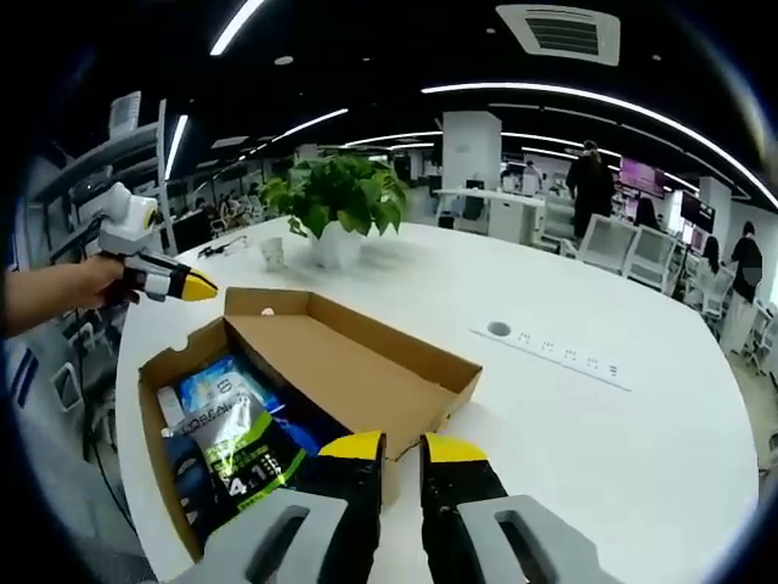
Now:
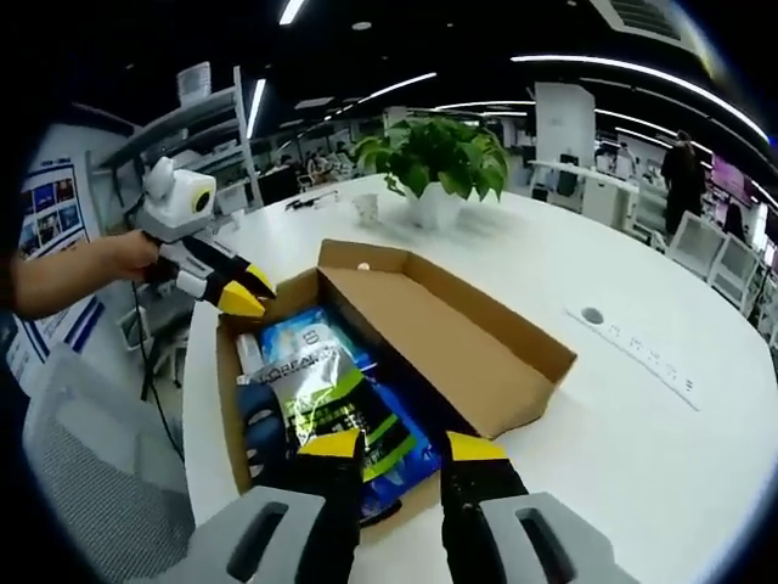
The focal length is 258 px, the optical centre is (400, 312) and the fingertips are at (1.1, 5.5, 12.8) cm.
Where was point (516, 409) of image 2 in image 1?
[420, 428]
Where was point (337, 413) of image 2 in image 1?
[253, 454]
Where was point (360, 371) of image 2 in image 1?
[269, 414]
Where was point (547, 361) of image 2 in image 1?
[452, 377]
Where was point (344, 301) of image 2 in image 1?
[250, 347]
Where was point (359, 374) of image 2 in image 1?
[268, 416]
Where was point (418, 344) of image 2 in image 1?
[319, 382]
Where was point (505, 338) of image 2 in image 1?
[407, 363]
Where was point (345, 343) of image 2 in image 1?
[255, 388]
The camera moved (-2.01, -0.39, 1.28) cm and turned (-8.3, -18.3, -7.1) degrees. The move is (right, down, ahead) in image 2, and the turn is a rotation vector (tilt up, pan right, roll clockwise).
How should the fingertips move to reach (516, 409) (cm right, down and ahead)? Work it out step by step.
In image 1: (420, 428)
Lens distortion: too large to triangulate
Depth by eye ≈ 17.0 cm
Right of the camera ≈ 8.7 cm
Down from the camera ≈ 7.3 cm
From the fingertips = (right, down, depth) - fingertips = (8.7, 7.3, 17.0) - (1.1, 5.5, 12.8) = (7.6, 1.8, 4.2) cm
Would the fingertips close on that exact spot? no
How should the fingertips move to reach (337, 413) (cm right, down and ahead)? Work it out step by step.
In image 1: (253, 454)
Lens distortion: too large to triangulate
Depth by eye ≈ 18.2 cm
Right of the camera ≈ -4.8 cm
Down from the camera ≈ 7.7 cm
From the fingertips = (right, down, depth) - fingertips = (-4.8, 7.7, 18.2) - (1.1, 5.5, 12.8) = (-5.9, 2.2, 5.4) cm
Would the fingertips close on that exact spot? no
